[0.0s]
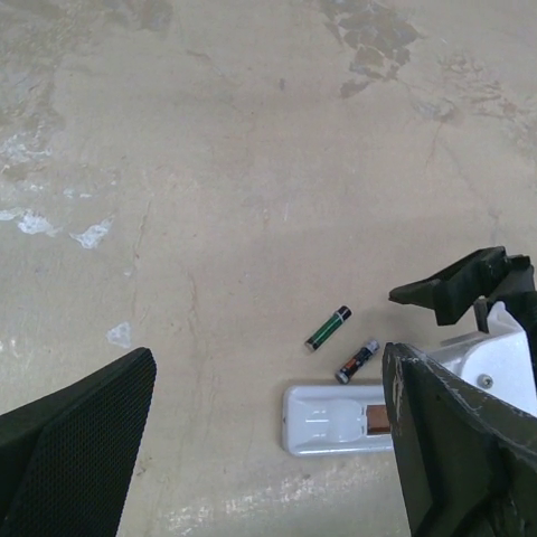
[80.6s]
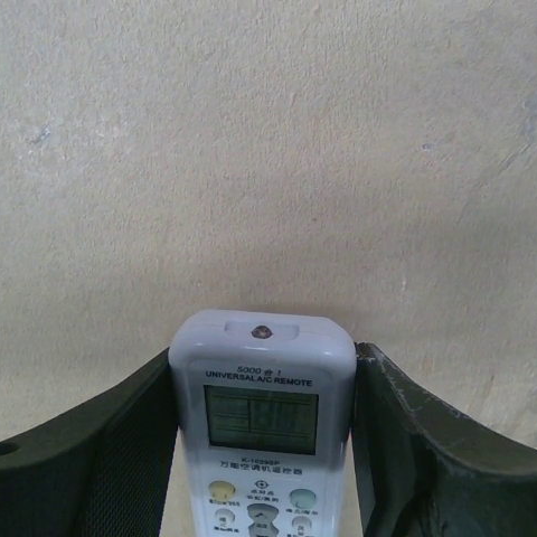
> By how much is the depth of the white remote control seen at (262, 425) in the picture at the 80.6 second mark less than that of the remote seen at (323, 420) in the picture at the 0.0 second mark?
0.209 m
